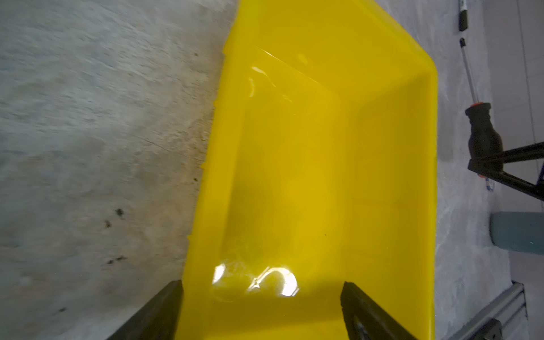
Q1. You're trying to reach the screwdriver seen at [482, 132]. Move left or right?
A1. right

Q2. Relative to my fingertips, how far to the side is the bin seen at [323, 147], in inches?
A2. right by 2.2 inches

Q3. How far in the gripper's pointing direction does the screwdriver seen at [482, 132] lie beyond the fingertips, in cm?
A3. 20.6 centimetres

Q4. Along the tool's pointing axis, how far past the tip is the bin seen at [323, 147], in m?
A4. 0.117 metres

